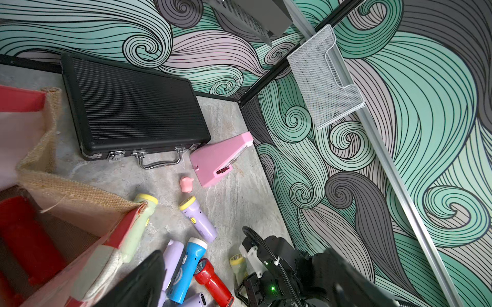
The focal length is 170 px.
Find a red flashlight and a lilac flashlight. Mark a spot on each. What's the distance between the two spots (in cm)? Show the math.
Red flashlight: pixel (205, 276), depth: about 40.0 cm
Lilac flashlight: pixel (190, 209), depth: about 43.4 cm
Difference across the image: about 14.4 cm
Depth difference = 43.4 - 40.0 = 3.4 cm
Straight-line distance = sqrt(difference across the image^2 + depth difference^2) = sqrt(14.4^2 + 3.4^2) = 14.8 cm
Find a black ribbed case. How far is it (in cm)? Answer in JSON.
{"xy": [135, 108], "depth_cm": 40.7}
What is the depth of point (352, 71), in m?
0.580
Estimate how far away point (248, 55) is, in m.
0.627
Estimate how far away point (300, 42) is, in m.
0.645
